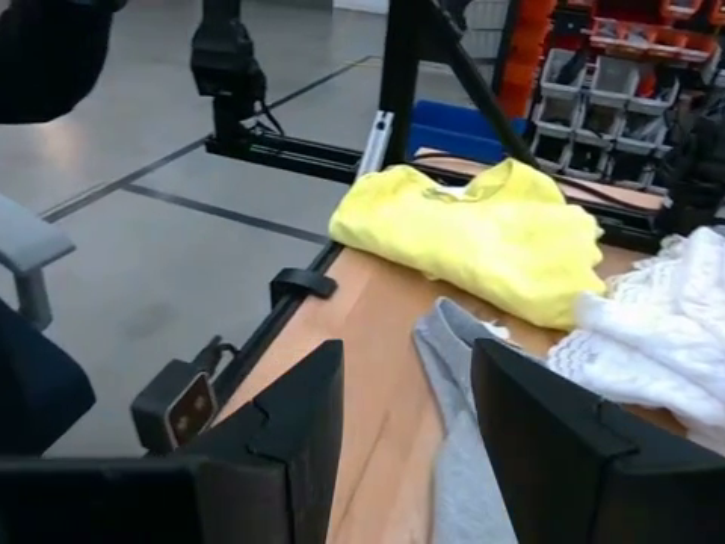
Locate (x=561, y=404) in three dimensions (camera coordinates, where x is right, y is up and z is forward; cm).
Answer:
(3.0, -2.0, 7.2)

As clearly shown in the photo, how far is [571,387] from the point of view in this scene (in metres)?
0.079

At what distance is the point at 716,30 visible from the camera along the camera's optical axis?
5.833 ft

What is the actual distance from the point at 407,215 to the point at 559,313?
184 mm

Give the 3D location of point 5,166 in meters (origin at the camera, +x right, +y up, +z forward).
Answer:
(-1.837, 0.539, 2.453)

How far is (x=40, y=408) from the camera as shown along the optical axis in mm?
679

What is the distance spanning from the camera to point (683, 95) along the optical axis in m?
1.867

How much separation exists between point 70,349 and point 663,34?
238.4cm

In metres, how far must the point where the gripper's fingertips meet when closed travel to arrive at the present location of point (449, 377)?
0.282

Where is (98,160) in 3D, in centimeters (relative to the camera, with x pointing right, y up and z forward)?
(-142.6, 60.0, 259.6)

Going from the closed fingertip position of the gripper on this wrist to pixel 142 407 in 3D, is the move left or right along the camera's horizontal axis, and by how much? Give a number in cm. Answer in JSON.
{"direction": "left", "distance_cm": 14.1}

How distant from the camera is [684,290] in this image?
1.337 ft

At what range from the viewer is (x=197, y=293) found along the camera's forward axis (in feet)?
5.813

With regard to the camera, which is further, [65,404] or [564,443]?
[65,404]

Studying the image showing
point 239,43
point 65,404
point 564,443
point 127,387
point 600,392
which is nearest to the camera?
point 564,443

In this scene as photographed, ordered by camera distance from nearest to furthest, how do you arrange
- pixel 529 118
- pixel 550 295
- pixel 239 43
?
1. pixel 550 295
2. pixel 239 43
3. pixel 529 118

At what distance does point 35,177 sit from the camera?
238.9cm

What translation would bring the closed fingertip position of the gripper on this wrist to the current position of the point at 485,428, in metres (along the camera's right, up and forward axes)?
(0.015, -0.012, -0.013)

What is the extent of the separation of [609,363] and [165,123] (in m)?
3.240

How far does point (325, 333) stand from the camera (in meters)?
0.427

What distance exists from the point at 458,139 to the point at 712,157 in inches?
68.28

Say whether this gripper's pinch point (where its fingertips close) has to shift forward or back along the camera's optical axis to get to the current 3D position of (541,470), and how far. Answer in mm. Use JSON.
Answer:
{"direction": "back", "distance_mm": 36}

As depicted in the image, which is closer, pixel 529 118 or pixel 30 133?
pixel 529 118

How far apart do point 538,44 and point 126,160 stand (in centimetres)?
219.2

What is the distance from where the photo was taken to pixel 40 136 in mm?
2791

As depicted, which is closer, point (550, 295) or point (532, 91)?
point (550, 295)

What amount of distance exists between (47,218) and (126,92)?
70.81 inches
